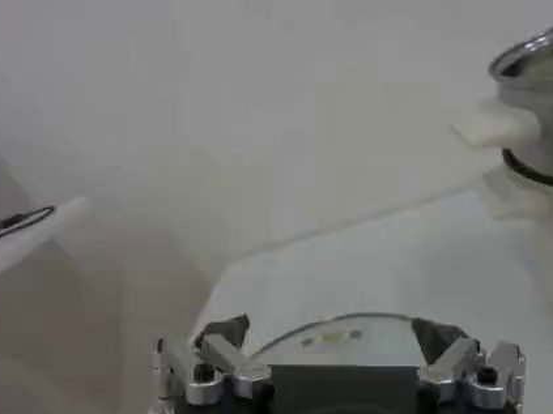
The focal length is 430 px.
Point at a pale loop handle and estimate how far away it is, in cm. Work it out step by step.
Pixel: (500, 126)
Edge pixels: (451, 126), (537, 120)
Size in pixels = √((537 - 451)² + (126 - 120)²) = 86 px
Physical size ≈ 6.3 cm
Depth = focal length · physical size / size in pixels = 430 · 6.3 / 86 = 31.5 cm
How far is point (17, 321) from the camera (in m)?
0.895
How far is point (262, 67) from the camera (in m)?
0.636
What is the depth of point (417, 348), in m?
0.409
